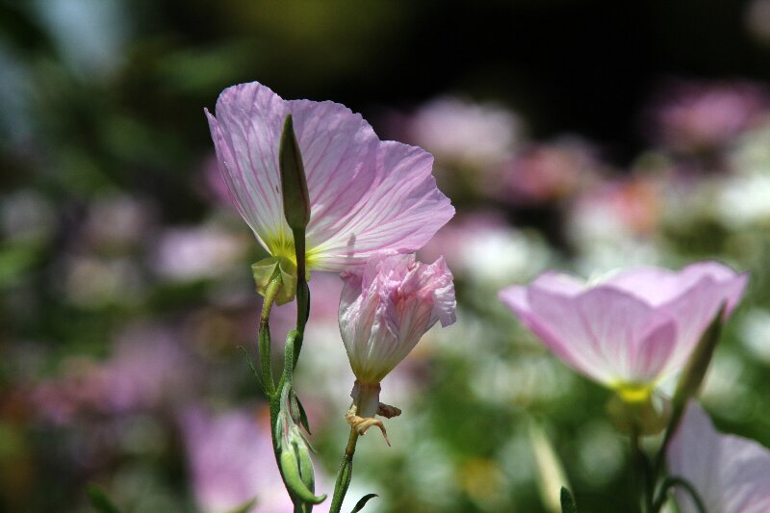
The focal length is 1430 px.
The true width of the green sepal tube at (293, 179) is 0.5 cm.
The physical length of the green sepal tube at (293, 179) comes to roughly 2.2 cm.
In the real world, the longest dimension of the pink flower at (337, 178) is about 5.1 cm.
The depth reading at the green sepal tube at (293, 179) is 27.1 cm.
